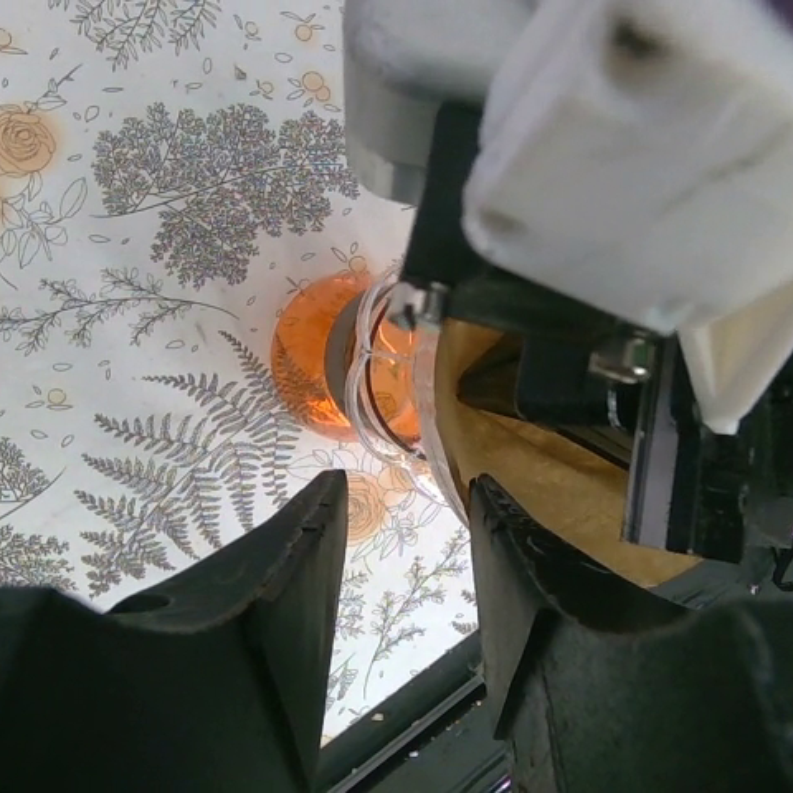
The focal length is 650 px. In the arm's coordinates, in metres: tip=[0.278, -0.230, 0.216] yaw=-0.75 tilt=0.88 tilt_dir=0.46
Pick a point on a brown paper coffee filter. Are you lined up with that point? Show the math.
Brown paper coffee filter: at (564, 486)
Going straight down, the gripper lands at: (252, 417)
Offset right in the picture: about 0.056 m
Offset up in the picture: about -0.006 m
Picture right, in the arm's axes = (cos(yaw), sin(yaw)) = (cos(-0.75), sin(-0.75)) = (0.732, -0.682)
Picture up, in the arm's axes = (-sin(yaw), cos(yaw)) = (0.682, 0.732)
Move = offset right * picture right + offset up * picture up = 0.056 * (0.732, -0.682) + (-0.006) * (0.682, 0.732) = (0.037, -0.043) m
Target = tip + move = (0.278, -0.230) + (0.037, -0.043) = (0.315, -0.273) m
Length of the move = sqrt(0.037^2 + (-0.043)^2) = 0.057 m
Lined up (within 0.02 m)? 0.057 >= 0.02, so no
